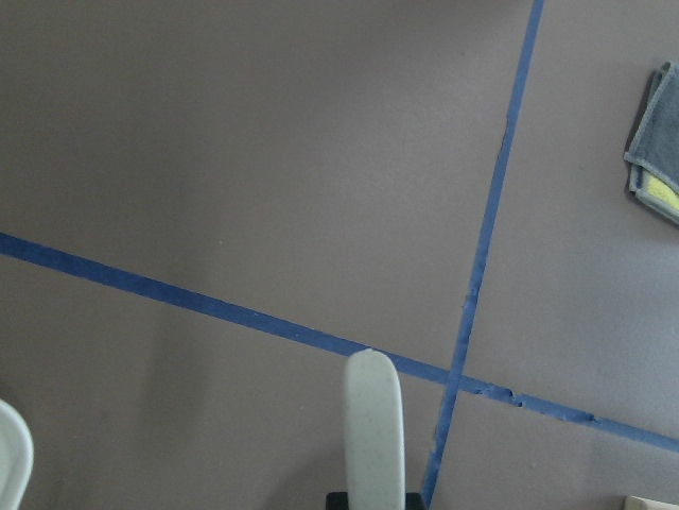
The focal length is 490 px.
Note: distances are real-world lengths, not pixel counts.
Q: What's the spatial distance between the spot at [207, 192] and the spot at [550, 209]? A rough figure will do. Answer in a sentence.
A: The real-world distance between the spot at [207, 192] and the spot at [550, 209] is approximately 25cm.
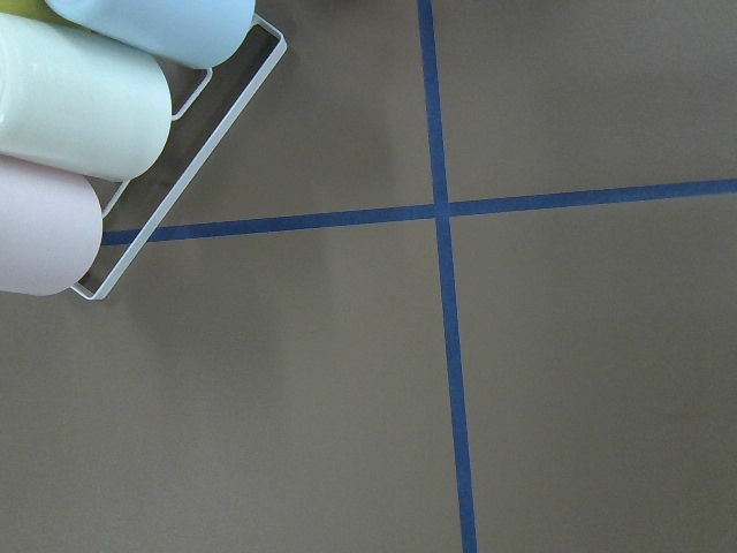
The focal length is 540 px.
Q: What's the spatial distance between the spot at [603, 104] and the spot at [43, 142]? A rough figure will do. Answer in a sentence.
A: The real-world distance between the spot at [603, 104] and the spot at [43, 142] is approximately 34cm.
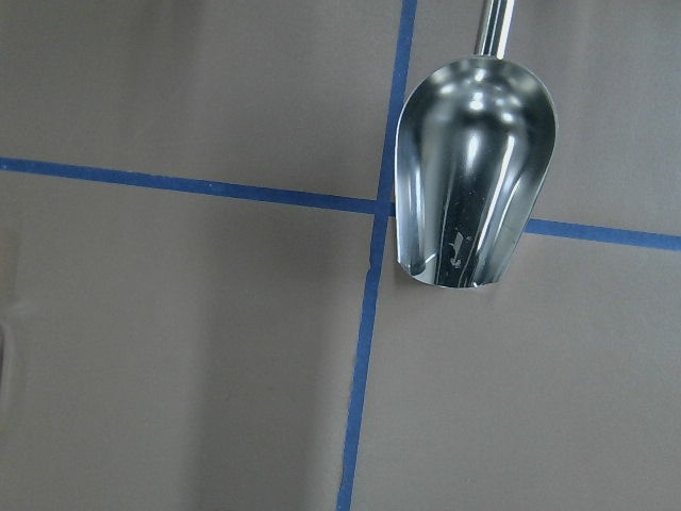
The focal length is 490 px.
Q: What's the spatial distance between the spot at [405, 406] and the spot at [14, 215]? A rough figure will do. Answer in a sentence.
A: The real-world distance between the spot at [405, 406] and the spot at [14, 215] is approximately 32cm.
